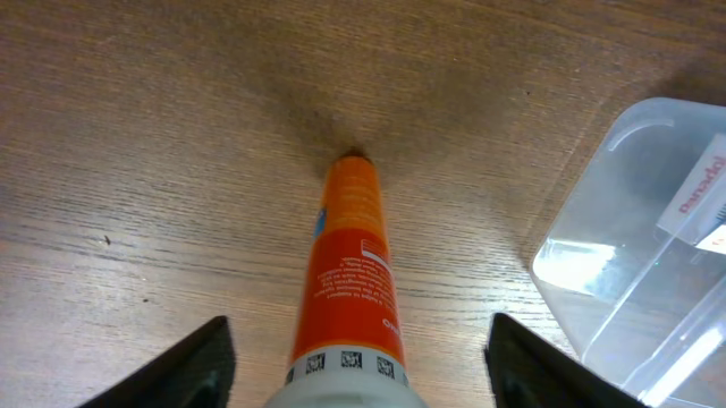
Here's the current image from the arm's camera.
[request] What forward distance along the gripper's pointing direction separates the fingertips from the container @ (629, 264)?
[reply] 10.9 centimeters.
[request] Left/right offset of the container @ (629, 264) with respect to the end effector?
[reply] 15.8 centimeters right.
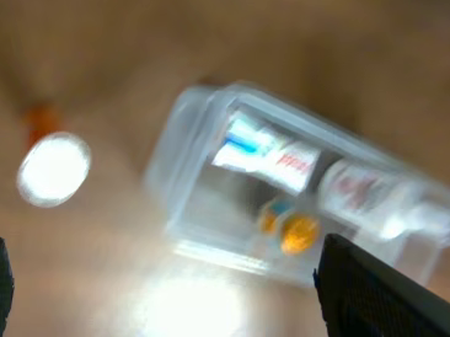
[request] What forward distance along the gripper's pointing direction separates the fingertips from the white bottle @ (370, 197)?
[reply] 25.1 centimeters.
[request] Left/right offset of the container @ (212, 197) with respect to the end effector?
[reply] 4.6 centimeters right.
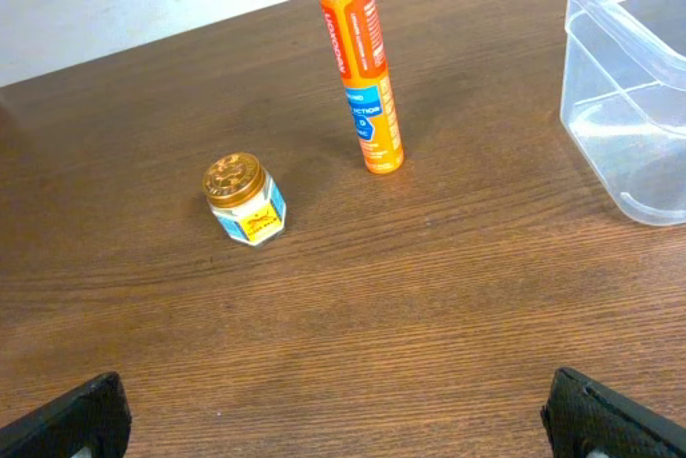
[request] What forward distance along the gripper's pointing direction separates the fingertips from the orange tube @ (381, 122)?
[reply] 20.8 centimeters.
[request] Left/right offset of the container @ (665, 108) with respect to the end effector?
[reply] 13.1 centimeters right.
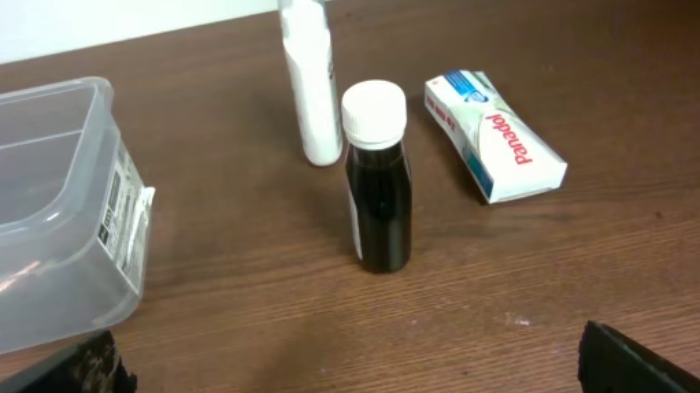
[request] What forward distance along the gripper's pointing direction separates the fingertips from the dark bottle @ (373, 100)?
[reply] 13.3 centimeters.
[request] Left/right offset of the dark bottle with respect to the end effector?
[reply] 1.8 centimeters right.
